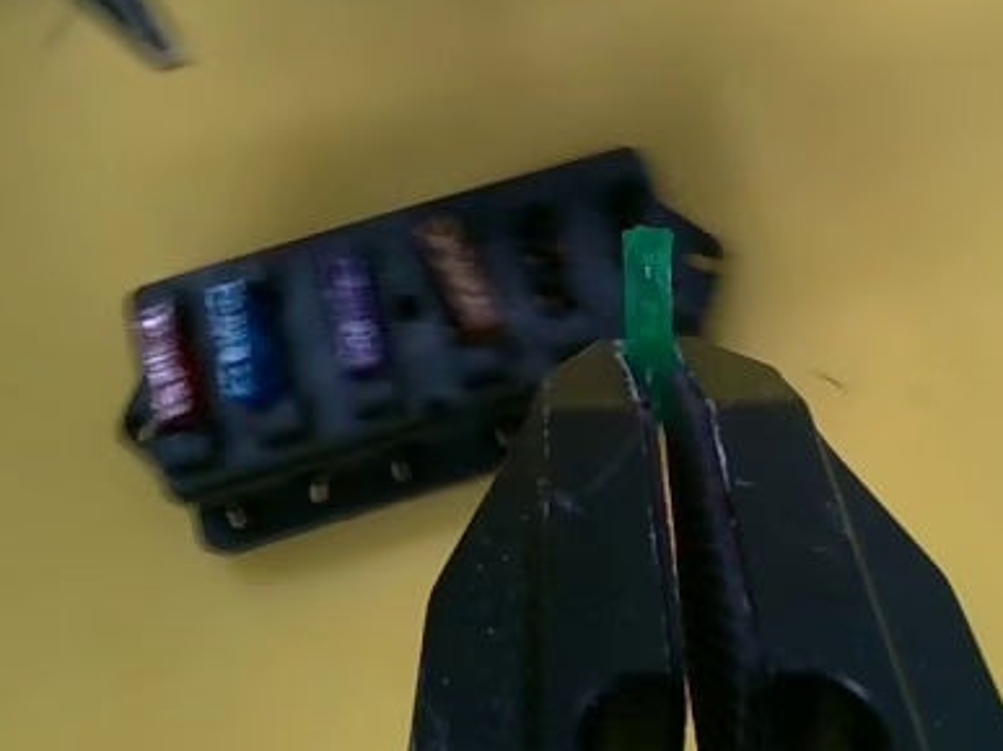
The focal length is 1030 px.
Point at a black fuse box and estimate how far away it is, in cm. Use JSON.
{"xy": [345, 371], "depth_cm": 15.9}
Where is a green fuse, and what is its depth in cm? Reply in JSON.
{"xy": [646, 244], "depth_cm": 9.8}
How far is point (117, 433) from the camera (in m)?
0.177
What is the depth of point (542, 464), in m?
0.071
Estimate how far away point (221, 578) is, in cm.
16.9
